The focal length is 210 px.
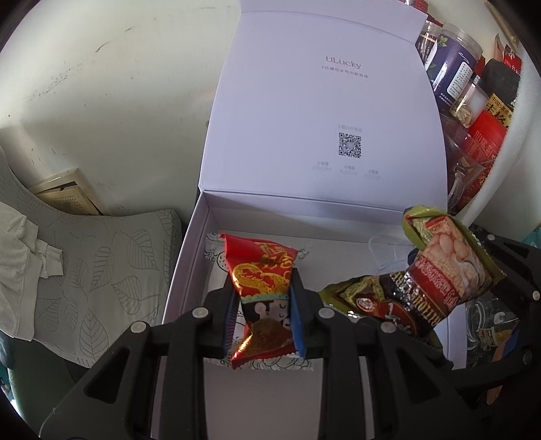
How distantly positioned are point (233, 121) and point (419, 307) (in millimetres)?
170

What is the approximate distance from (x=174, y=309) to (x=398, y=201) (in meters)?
0.180

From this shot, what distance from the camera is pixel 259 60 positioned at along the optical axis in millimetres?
150

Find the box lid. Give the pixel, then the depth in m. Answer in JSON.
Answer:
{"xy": [324, 101], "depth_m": 0.146}

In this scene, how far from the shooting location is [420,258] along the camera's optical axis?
7.4 centimetres

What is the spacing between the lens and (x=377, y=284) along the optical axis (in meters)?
0.091

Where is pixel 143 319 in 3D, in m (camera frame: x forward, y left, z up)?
(0.392, 0.287, -0.242)

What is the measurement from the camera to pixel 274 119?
5.82 inches

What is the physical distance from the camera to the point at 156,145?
0.404m

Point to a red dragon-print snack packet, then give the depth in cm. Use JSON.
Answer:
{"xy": [262, 298], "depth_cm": 9.3}

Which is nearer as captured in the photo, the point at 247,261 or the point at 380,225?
the point at 247,261

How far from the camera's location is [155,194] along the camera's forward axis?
0.541m

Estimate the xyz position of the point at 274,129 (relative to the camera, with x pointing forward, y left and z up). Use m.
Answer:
(0.148, -0.008, 0.066)

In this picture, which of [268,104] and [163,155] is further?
[163,155]

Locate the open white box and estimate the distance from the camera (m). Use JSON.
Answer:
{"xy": [183, 257], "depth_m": 0.126}

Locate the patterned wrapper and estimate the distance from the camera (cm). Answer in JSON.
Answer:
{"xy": [216, 257], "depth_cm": 14.4}

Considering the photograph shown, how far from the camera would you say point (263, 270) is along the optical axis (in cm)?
10.2

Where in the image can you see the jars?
(456, 70)

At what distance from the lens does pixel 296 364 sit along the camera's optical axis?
114mm

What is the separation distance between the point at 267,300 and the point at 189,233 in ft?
0.236

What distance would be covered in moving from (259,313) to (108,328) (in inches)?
20.77
